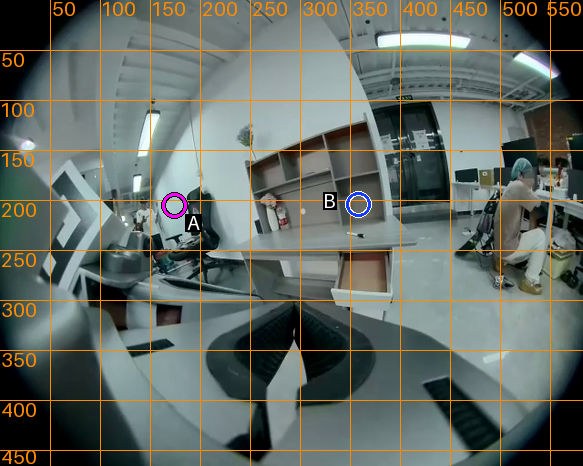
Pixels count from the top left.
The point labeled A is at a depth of 2.249m.
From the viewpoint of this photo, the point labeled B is 0.820m away.
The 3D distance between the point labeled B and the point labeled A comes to 3.205m.
